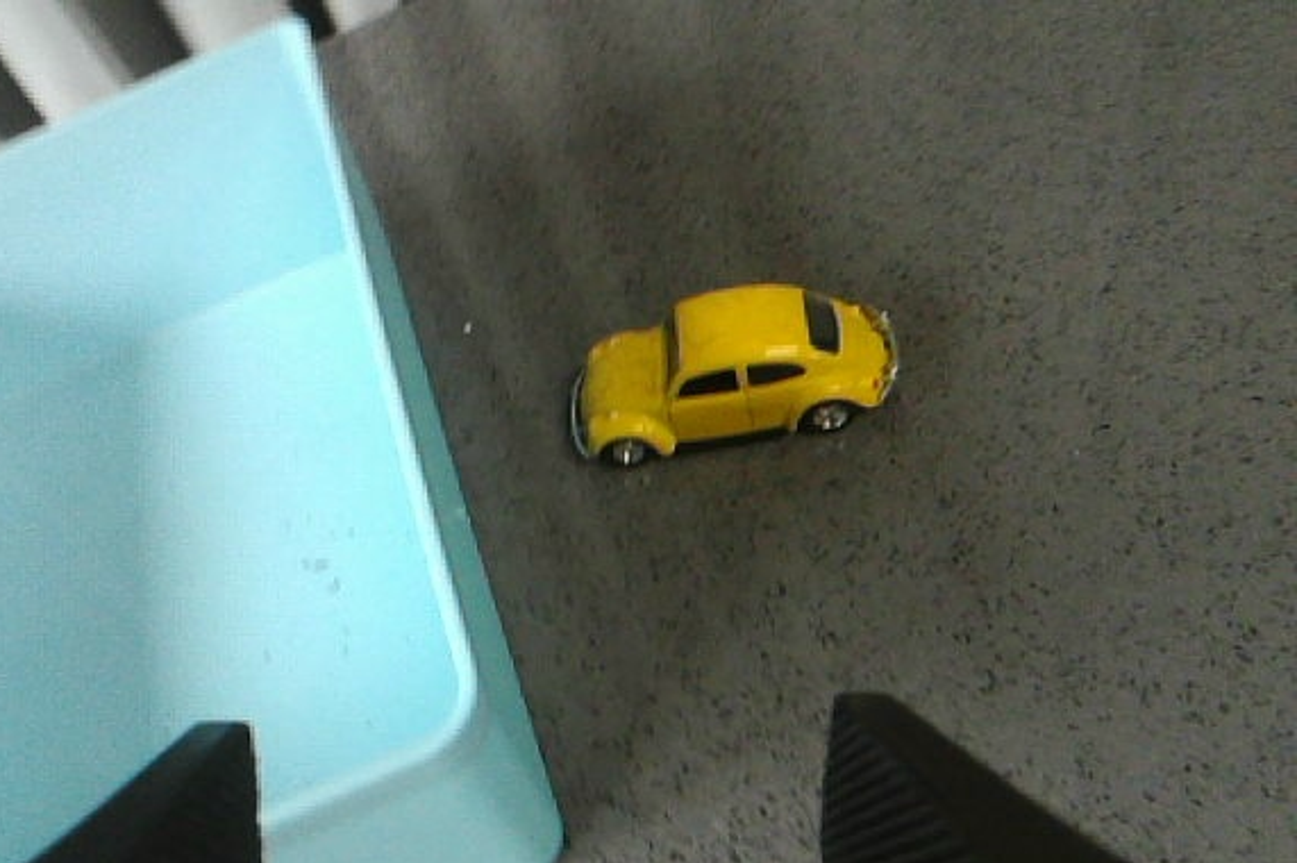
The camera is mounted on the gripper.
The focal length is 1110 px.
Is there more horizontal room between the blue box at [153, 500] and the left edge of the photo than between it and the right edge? No
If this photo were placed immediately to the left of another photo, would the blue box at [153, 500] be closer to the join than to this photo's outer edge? No
